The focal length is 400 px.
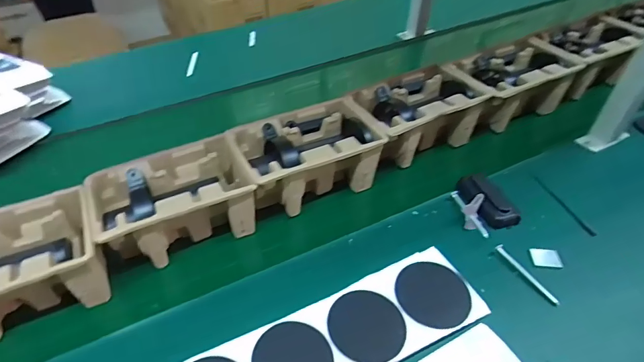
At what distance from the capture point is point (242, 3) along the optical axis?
1720 mm

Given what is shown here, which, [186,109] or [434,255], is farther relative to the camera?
[186,109]

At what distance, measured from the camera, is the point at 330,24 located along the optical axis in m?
1.538

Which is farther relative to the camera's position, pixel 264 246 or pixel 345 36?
pixel 345 36

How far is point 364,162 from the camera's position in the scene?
664 millimetres

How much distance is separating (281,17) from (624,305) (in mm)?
1394

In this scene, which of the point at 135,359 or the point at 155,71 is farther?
the point at 155,71

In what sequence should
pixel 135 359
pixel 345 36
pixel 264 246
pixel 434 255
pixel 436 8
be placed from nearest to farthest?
pixel 135 359
pixel 434 255
pixel 264 246
pixel 436 8
pixel 345 36

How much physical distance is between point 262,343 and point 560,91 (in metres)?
0.772

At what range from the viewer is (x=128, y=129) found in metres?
1.001

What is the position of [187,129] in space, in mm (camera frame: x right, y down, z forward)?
(-364, -139, 1065)

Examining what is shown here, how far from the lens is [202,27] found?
209.1cm

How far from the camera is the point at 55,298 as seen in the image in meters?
0.523

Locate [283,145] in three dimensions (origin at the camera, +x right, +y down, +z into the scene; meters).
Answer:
(-0.060, -0.053, 0.608)

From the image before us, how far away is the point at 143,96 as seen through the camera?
99.7 centimetres

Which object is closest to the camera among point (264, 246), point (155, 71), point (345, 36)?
point (264, 246)

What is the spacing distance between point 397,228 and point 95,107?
770 mm

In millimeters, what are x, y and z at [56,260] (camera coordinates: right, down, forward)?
(-334, 100, 482)

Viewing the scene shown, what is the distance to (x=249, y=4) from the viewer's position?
1734 mm

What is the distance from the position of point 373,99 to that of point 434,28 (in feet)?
1.667

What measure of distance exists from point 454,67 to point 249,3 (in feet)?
3.983

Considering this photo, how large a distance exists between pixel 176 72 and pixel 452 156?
703 millimetres

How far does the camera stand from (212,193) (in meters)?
0.552
